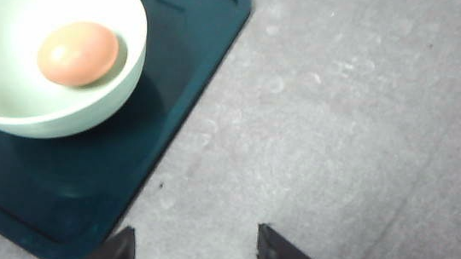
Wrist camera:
Q1. Is the 7 cm finger gap wide enough to fit the egg? (yes/no)
A1. yes

Q2. Determine whether the egg must move left or right to become horizontally centred in the image.
A2. right

Q3. Using the egg as the origin, is the dark tray at [54, 195] up or down along the image's vertical axis?
A3. down

